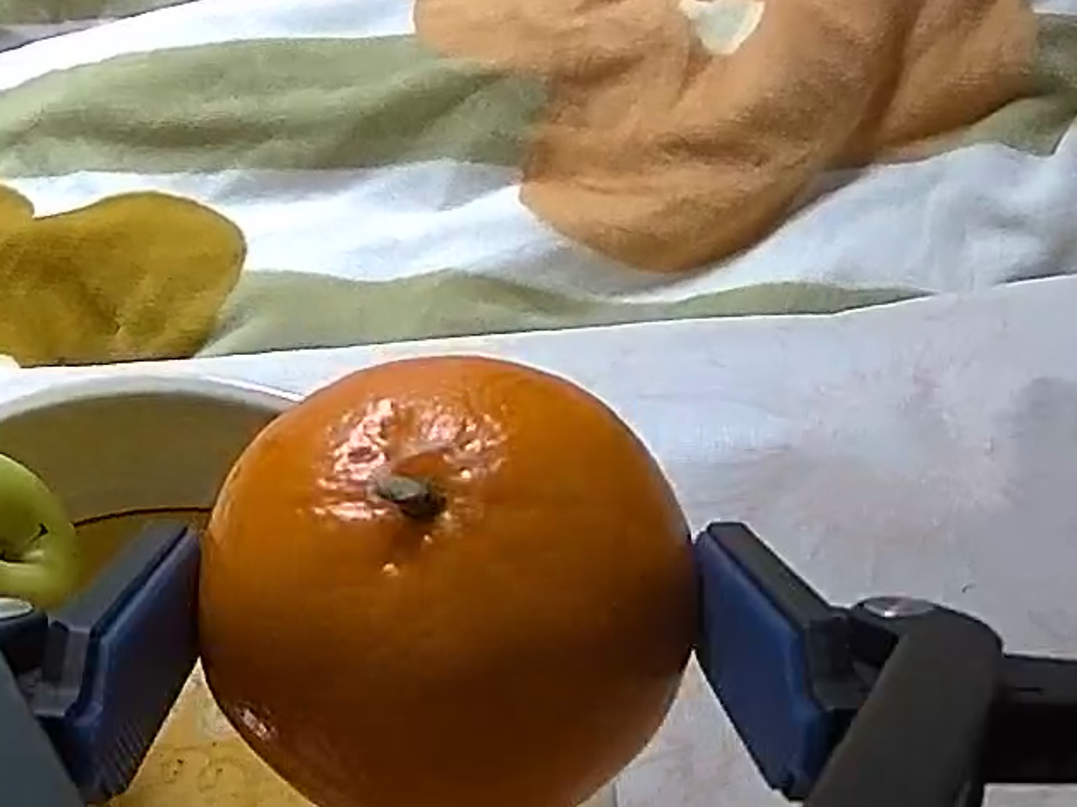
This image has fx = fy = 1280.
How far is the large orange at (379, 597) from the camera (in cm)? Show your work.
Physical size ≈ 5.1 cm
Endpoints: (201, 597), (695, 597)
Apparent size = 695 - 201 = 494 px
Depth = focal length * physical size / apparent size = 1280 * 5.1 / 494 = 13.2 cm
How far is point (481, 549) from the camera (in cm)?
12.2
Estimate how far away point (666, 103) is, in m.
0.551
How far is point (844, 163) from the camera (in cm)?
53.0
